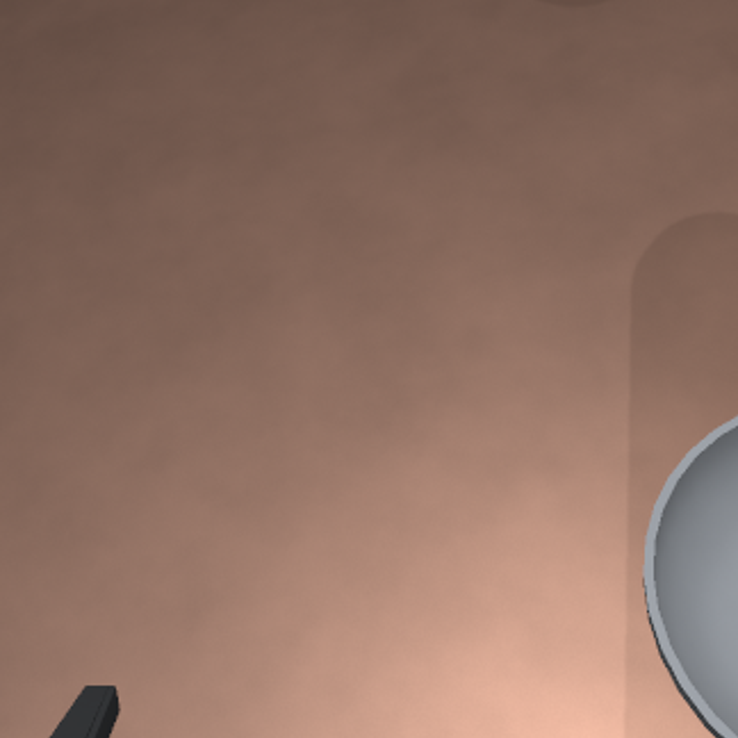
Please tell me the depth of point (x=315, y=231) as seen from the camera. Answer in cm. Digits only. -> 44.8
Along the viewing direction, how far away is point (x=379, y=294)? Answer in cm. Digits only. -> 41.6
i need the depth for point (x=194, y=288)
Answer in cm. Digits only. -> 43.9
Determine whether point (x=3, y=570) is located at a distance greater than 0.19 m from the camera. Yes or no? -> yes
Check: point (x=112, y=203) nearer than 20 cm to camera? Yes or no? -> no
